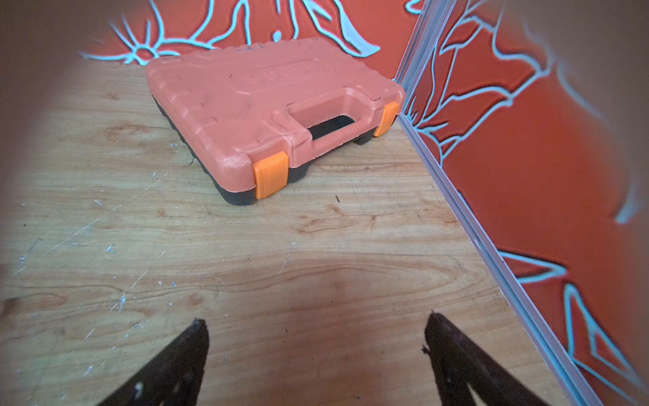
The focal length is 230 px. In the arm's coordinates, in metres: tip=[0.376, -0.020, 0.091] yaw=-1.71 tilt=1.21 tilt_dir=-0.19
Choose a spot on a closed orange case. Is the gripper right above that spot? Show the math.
Closed orange case: pixel (267, 105)
Going straight down, the gripper lands at: (300, 362)
Gap right in the picture ~ -0.052 m
Gap up in the picture ~ 0.191 m
Picture right, in the arm's axes = (cos(yaw), sin(yaw)) = (cos(-1.71), sin(-1.71)) = (-0.139, -0.990)
Picture up, in the arm's axes = (-sin(yaw), cos(yaw)) = (0.990, -0.139)
Move = gap right * picture right + gap up * picture up = -0.052 * (-0.139, -0.990) + 0.191 * (0.990, -0.139) = (0.196, 0.025) m
New position = tip + move = (0.376, -0.020) + (0.196, 0.025) = (0.572, 0.005) m
Distance to move = sqrt(0.196**2 + 0.025**2) = 0.198 m
Lined up (within 0.02 m)? 0.198 >= 0.02, so no
